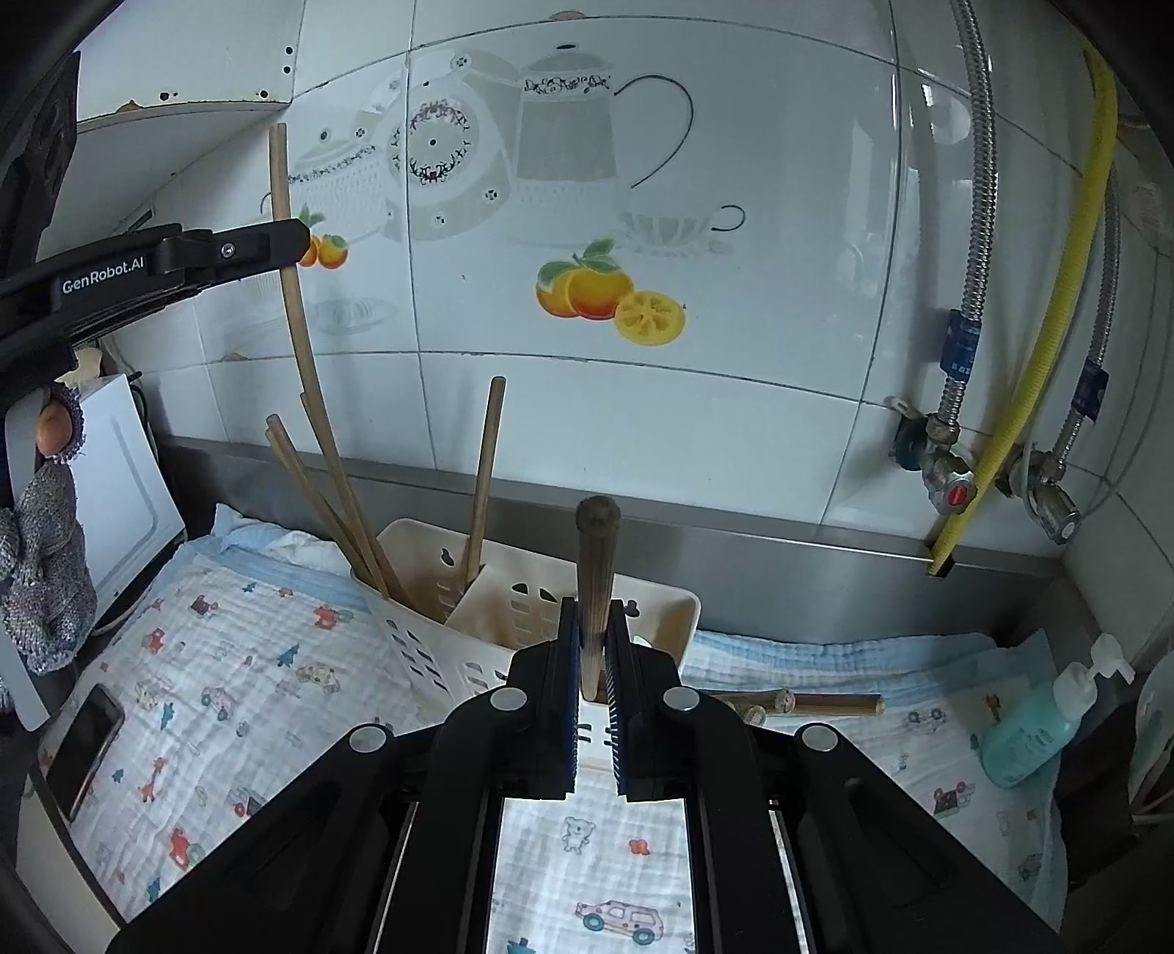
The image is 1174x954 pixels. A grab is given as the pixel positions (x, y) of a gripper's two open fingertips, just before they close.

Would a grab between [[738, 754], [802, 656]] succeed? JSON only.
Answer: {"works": false, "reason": "misses"}

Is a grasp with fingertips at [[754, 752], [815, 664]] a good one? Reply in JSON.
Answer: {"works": false, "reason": "slips"}

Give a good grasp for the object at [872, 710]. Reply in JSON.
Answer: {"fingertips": [[803, 696], [854, 778]]}

